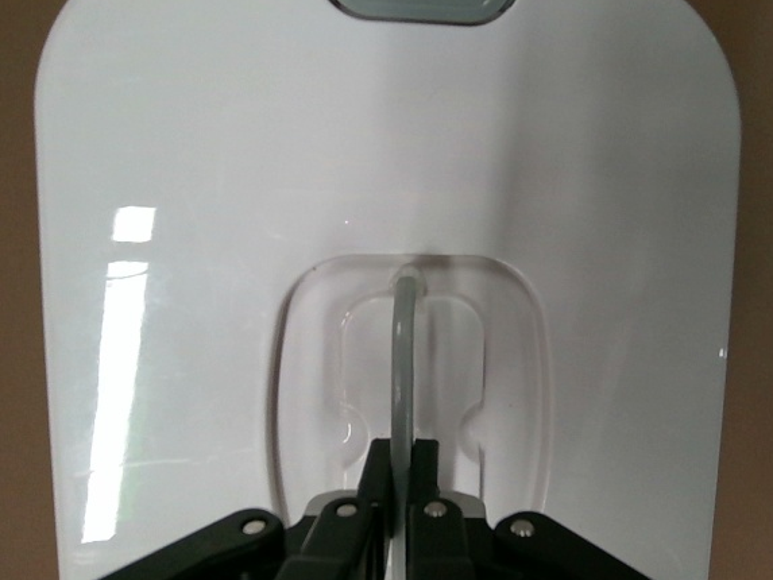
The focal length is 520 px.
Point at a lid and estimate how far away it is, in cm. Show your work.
Location: (203, 215)
Edge pixels: (42, 268), (731, 268)
Span in pixels = 731 - 42 = 689 px
True span ≈ 29.8 cm
Depth = focal length × true span / span in pixels = 520 × 29.8 / 689 = 22.5 cm
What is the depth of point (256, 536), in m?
0.106
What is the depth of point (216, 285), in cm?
21.8
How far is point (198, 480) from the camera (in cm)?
22.0
